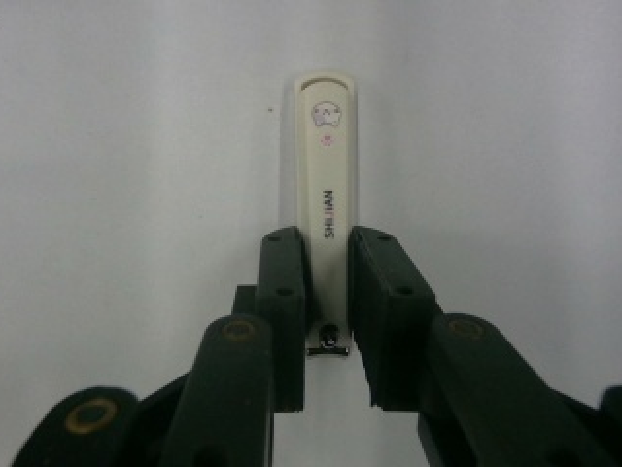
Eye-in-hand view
**What distance is the point at (364, 228) from the camera at in m?**
0.091

**Do you have the cream nail clipper in sight? Write 1 for yes and 0 for no.**
1

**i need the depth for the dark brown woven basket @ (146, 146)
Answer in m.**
not found

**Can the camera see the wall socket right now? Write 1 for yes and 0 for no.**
0

**Point to a white table, then give the depth in m.**
(541, 176), 0.117 metres

